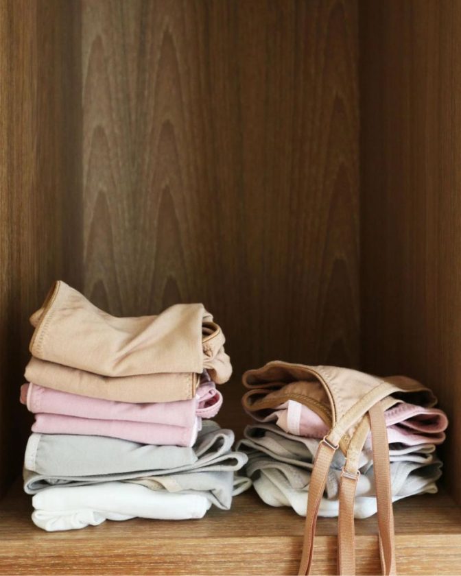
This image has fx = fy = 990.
Operator: Tell me how far into the scene the stack of folded clothing at x=125, y=415 sits, measured from the camera. (in centimeters) Digits only.
Robot: 85.7
Operator: How far back from the lens is the folded pink garment at x=123, y=409? (in centimeters) Digits only.
Robot: 85.9
Operator: please estimate depth for the spot at x=433, y=423
(in centimeters) Digits only.
Robot: 92.5
Operator: Guess how far the folded gray garment at x=122, y=457 is from the lens. (in centimeters) Digits only.
Robot: 85.2
